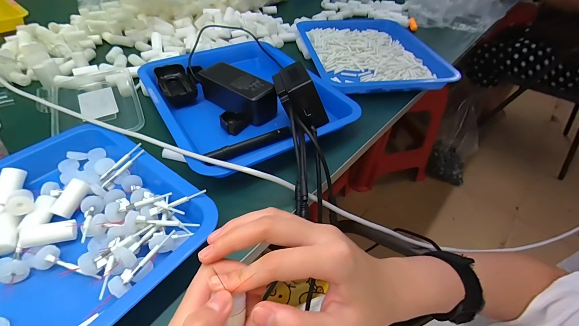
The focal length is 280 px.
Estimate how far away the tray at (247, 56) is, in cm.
43.3
